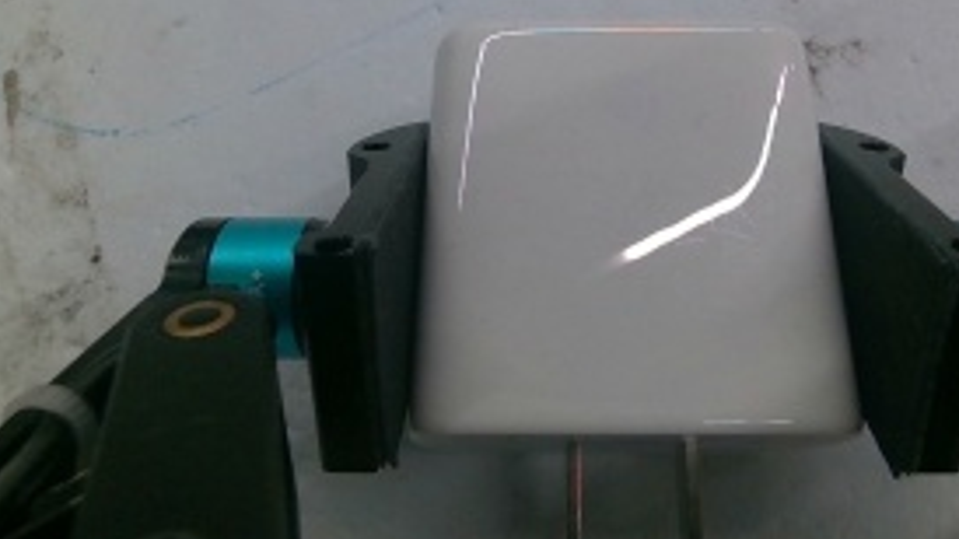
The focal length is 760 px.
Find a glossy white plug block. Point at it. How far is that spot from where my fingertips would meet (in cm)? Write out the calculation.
Where the fingertips would meet: at (614, 225), depth: about 11.4 cm
Glossy white plug block: at (635, 306), depth: about 7.7 cm
Ahead = object depth - fingertip depth = 7.7 - 11.4 = -3.7 cm
Right of the fingertips: about -0.1 cm
Down from the fingertips: about 0.6 cm
Total distance = sqrt(ahead^2 + right^2 + down^2) = sqrt((-3.7)^2 + (-0.1)^2 + 0.6^2) = 3.7 cm
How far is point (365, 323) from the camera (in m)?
0.068
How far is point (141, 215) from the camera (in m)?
0.114
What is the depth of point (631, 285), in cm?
7.7
